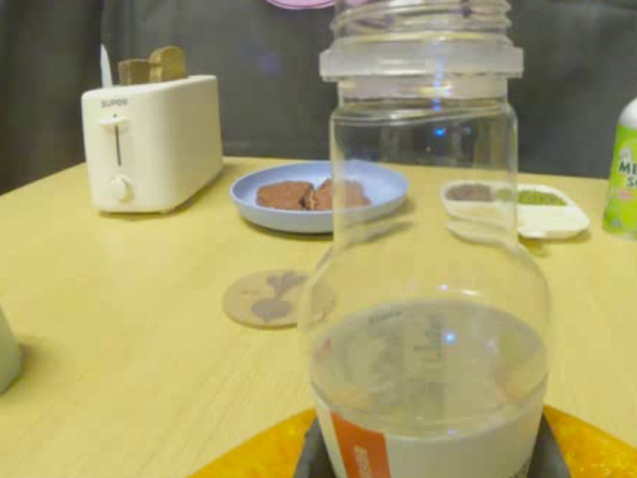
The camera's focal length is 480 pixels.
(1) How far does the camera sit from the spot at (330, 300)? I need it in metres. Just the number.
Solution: 0.101
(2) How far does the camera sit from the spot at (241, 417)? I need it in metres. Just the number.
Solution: 0.235
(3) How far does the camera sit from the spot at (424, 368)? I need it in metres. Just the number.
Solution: 0.090
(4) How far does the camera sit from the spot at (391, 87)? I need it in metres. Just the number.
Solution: 0.084
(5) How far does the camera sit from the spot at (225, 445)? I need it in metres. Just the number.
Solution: 0.216
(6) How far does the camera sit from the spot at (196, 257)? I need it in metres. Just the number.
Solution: 0.428
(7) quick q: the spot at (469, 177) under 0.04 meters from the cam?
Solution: no
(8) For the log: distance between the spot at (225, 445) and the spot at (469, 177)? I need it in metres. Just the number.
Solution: 0.201
